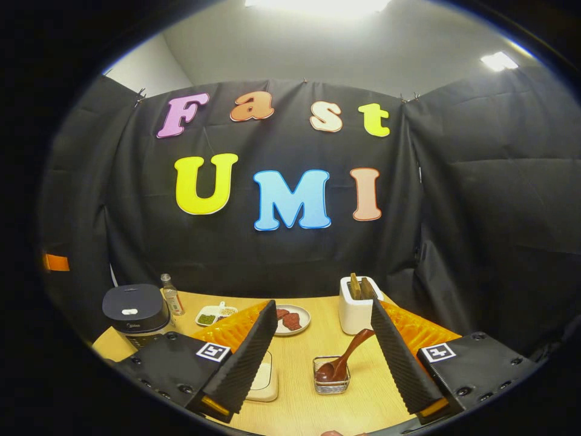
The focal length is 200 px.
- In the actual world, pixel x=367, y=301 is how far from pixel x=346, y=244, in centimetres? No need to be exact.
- 49 cm
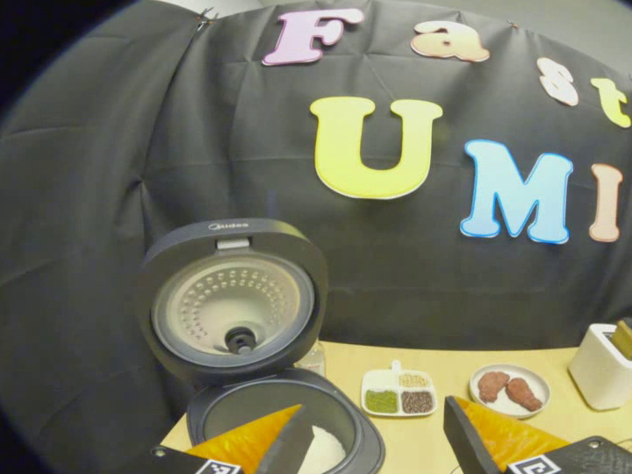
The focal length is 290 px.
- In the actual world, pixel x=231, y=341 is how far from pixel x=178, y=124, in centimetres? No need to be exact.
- 83 cm
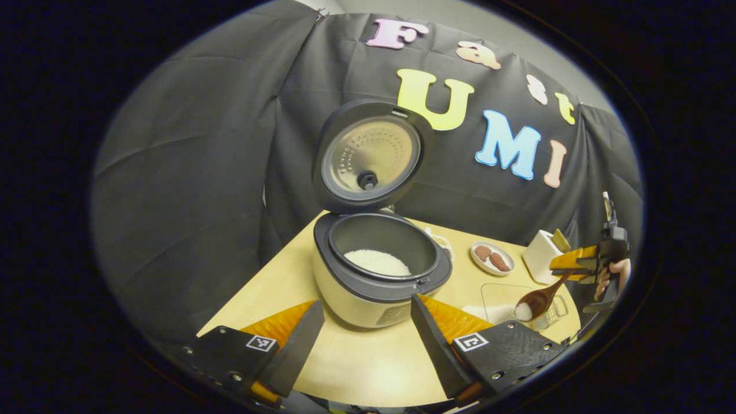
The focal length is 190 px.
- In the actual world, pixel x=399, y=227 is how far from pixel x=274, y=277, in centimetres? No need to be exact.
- 34 cm
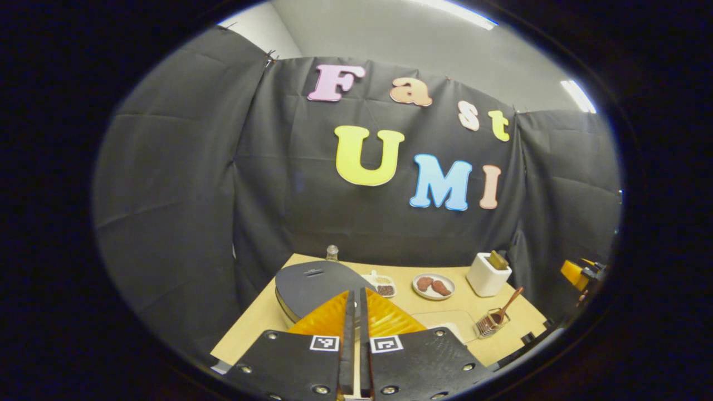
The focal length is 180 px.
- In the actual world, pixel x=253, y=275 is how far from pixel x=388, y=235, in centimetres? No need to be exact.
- 91 cm
